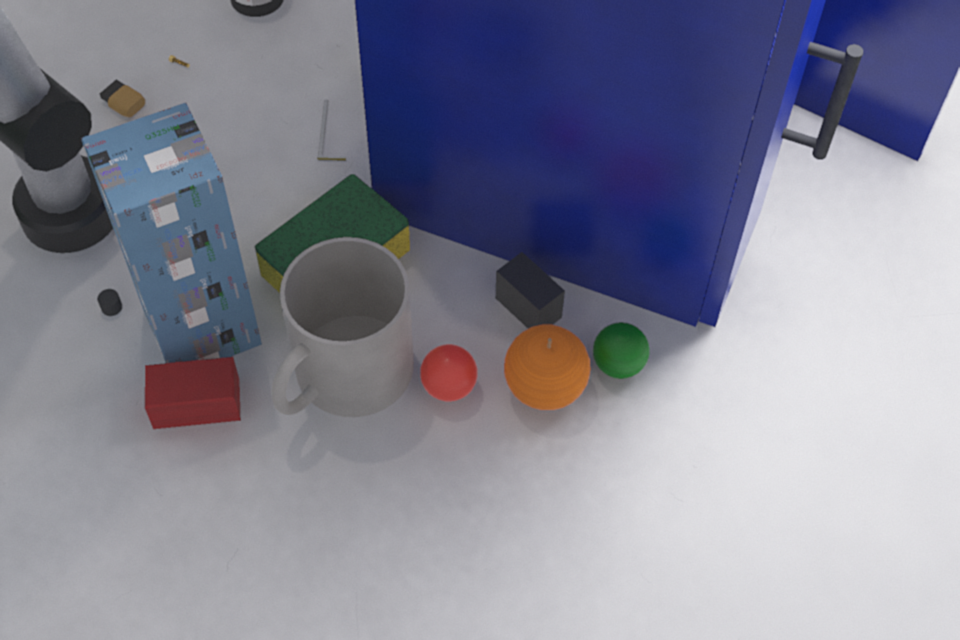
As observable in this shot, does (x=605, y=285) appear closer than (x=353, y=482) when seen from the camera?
No

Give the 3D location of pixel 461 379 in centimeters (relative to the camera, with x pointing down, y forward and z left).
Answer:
(4.4, 101.7, 1.4)

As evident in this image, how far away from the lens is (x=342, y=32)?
4.090ft

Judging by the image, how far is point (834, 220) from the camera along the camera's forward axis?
1.14 metres

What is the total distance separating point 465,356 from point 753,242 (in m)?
0.27

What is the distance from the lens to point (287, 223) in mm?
1083

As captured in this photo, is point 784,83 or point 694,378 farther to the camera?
point 694,378

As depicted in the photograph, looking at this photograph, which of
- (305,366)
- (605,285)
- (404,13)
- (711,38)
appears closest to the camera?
(711,38)

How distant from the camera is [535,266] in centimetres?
106.7

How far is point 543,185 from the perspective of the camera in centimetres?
101.7

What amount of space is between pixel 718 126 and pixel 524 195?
190mm

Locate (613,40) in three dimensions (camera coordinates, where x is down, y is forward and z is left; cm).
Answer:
(-17.5, 86.7, -8.3)

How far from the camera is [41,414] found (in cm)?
103.8

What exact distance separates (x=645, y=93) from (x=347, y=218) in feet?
0.96

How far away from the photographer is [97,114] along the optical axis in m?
1.19

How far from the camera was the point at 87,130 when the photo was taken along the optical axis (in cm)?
103.6

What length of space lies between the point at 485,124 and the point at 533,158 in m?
0.04

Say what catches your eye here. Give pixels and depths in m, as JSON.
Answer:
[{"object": "block", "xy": [192, 393], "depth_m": 1.008}, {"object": "box", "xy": [176, 234], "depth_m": 0.919}]
